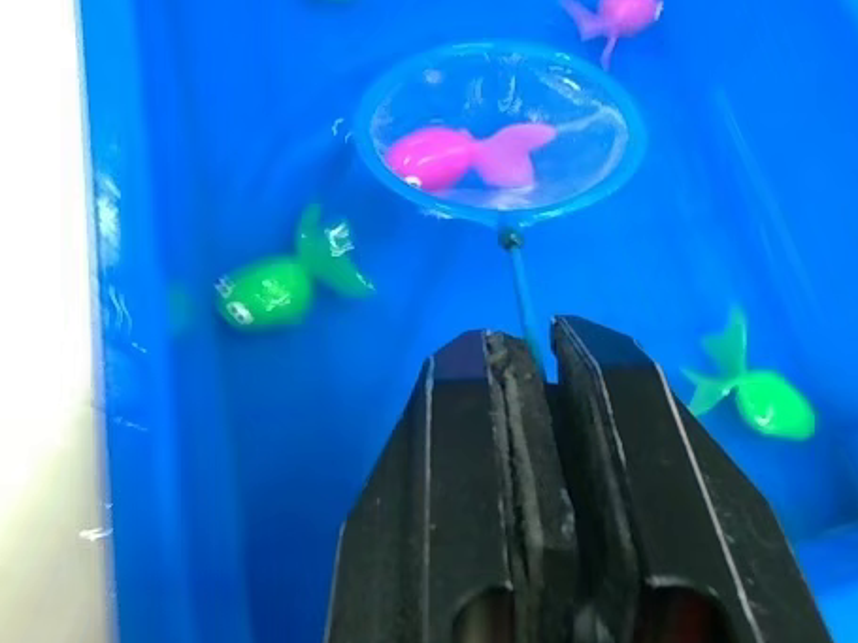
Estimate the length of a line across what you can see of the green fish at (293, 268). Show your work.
Real size ≈ 3.8 cm
Opposite edges: (217, 301), (350, 245)
Size in the image = √((350 − 217)² + (301 − 245)²) = 144 px
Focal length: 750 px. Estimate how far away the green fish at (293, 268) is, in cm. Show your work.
Distance = focal length × real size / size in the image = 750 × 3.8 / 144 = 19.8 cm
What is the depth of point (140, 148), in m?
0.14
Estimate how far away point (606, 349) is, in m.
0.08
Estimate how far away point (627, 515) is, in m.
0.06
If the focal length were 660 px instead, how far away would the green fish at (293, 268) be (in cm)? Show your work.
Distance = focal length × real size / size in the image = 660 × 3.8 / 144 = 17.4 cm
